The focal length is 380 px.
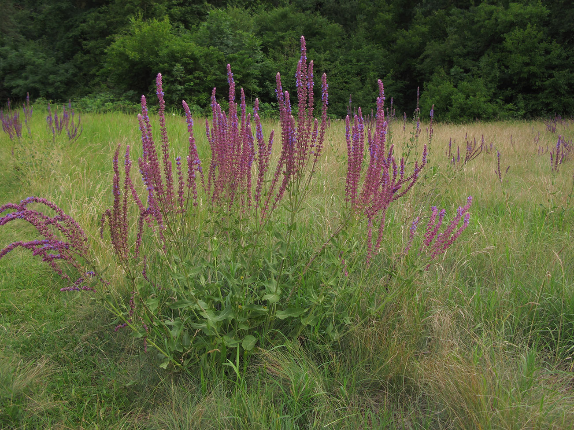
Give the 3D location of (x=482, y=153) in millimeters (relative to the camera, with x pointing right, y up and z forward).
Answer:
(3797, 1198, 7531)

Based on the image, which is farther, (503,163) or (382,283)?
(503,163)

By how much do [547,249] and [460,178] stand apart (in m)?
2.16

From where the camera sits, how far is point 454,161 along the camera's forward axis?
5.47m

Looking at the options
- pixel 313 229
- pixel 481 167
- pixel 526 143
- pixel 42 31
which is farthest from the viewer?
pixel 42 31

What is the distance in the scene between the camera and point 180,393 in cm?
207

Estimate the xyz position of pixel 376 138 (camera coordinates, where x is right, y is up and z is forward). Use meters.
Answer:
(0.54, 0.46, 2.32)

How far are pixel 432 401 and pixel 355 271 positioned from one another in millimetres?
1132

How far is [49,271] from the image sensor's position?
343cm

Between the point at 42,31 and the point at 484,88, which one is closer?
the point at 484,88

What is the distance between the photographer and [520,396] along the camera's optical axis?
1.77 m

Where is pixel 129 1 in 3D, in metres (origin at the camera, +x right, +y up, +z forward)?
(-8.07, 10.98, 19.55)

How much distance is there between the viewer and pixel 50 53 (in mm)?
23768

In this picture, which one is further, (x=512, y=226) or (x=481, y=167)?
(x=481, y=167)

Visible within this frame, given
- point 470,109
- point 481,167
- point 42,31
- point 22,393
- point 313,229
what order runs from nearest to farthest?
point 22,393
point 313,229
point 481,167
point 470,109
point 42,31

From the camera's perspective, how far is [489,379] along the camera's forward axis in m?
1.87

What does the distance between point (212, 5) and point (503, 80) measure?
1590 cm

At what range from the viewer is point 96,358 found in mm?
2387

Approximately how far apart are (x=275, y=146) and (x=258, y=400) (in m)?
5.29

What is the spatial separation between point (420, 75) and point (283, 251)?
78.0 ft

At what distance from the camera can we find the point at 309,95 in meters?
2.17

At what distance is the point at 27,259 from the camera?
3639mm

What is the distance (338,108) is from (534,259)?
18.7m
